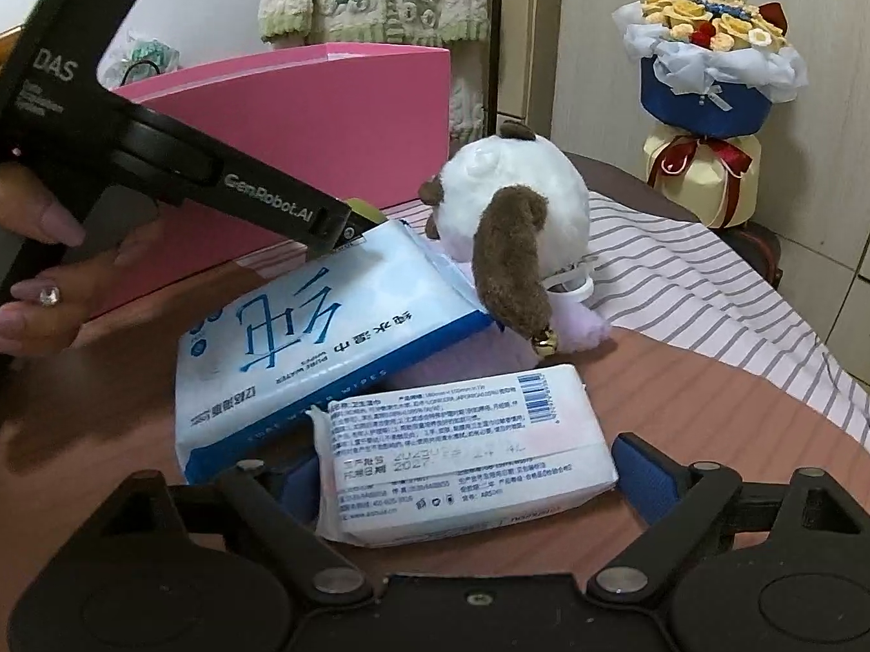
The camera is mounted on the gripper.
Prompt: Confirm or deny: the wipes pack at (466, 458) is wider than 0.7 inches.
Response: yep

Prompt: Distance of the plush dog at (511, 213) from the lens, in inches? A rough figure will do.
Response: 6 inches

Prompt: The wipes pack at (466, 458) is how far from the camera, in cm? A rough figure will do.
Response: 13 centimeters

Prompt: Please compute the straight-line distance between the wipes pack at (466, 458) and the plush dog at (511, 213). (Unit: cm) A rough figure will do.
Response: 8 centimeters

